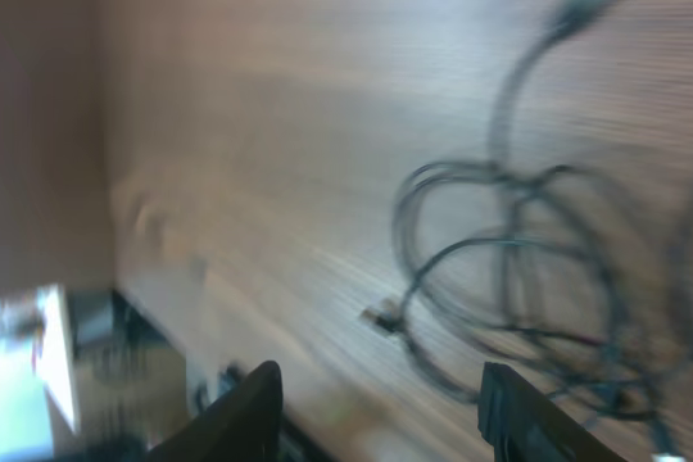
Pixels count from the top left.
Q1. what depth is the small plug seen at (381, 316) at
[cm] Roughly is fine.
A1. About 34 cm

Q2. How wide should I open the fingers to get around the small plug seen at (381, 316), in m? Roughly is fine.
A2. About 0.03 m

